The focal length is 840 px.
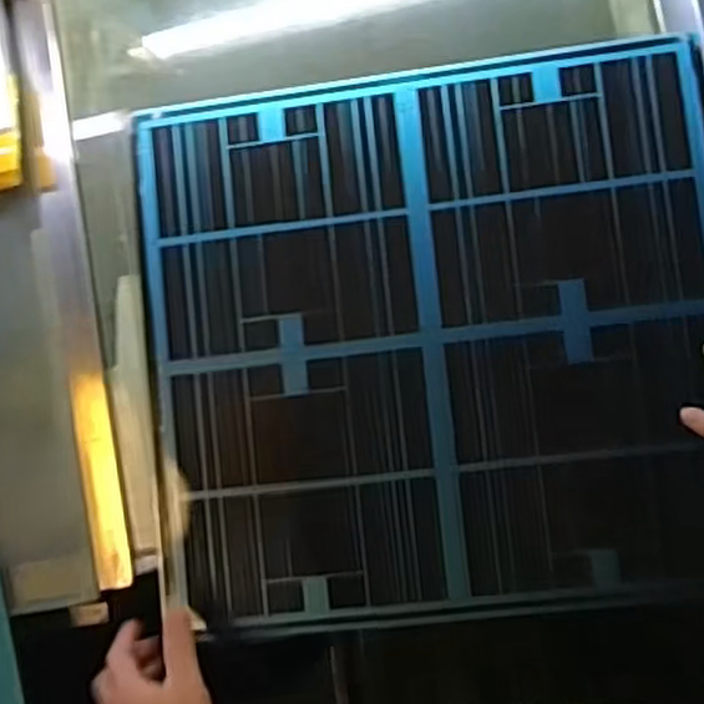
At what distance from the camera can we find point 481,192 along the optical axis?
63.5 centimetres

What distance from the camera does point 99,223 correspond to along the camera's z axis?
694 millimetres

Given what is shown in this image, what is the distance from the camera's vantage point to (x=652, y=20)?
2.008 feet

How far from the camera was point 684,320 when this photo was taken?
592 millimetres

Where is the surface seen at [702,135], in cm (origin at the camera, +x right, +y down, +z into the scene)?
(26.2, -16.3, 60.3)

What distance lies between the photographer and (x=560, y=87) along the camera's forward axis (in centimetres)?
62.4

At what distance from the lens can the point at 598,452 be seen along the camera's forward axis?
0.61 metres

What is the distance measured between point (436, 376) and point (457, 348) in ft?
0.09

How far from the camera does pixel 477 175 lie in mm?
636

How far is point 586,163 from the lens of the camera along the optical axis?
621mm

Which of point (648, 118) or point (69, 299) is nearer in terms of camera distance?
point (648, 118)

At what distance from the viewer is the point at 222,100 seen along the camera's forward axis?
68.7 centimetres

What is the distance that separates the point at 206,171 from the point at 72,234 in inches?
4.70

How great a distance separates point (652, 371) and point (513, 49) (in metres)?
0.27

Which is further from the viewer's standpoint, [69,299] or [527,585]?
[69,299]

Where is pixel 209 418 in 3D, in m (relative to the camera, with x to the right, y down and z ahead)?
(-0.108, 0.050, 0.670)

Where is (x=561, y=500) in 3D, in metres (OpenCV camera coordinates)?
(0.155, 0.109, 0.615)

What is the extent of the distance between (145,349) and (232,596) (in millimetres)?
201

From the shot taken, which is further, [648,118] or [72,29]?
[72,29]

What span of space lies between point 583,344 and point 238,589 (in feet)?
1.05

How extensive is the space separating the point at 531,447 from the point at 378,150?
0.26 m
